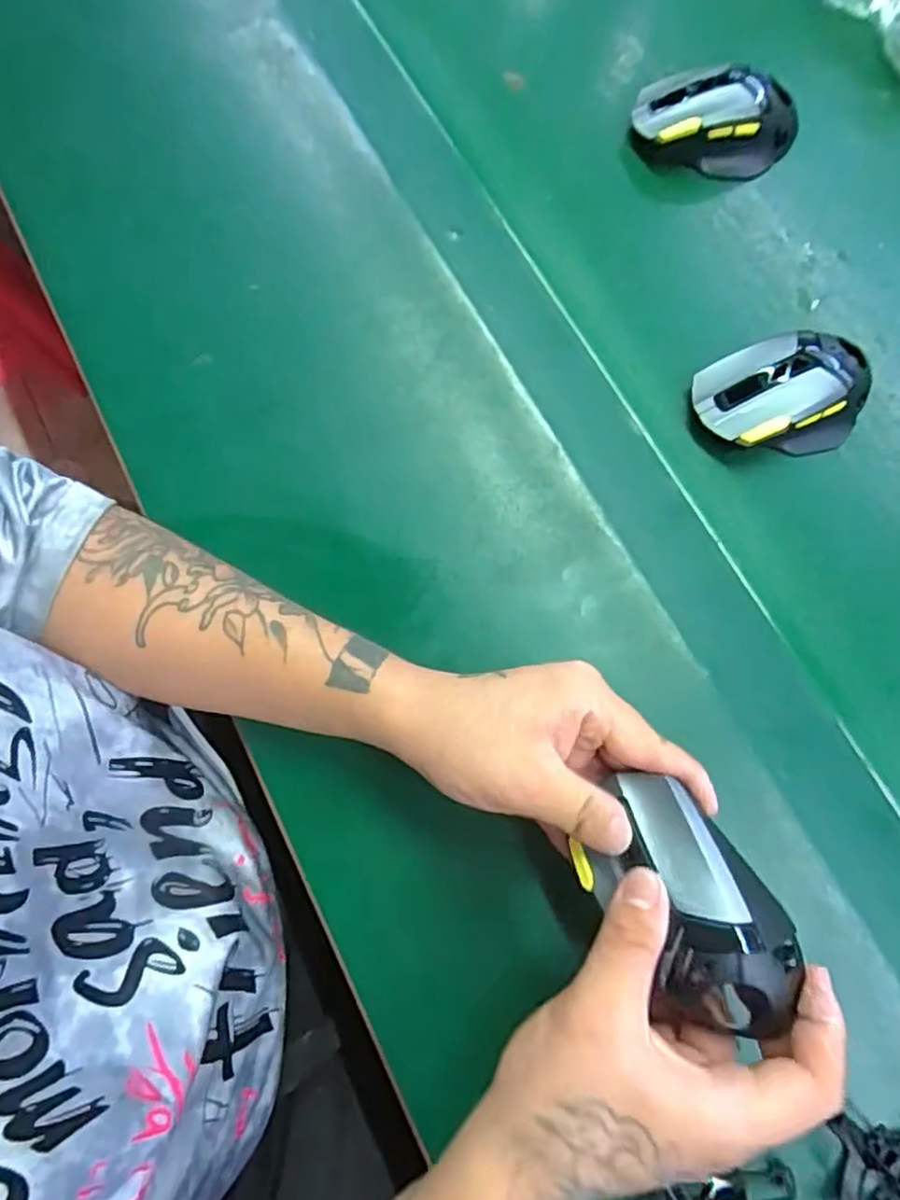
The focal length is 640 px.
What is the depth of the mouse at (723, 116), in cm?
44.9
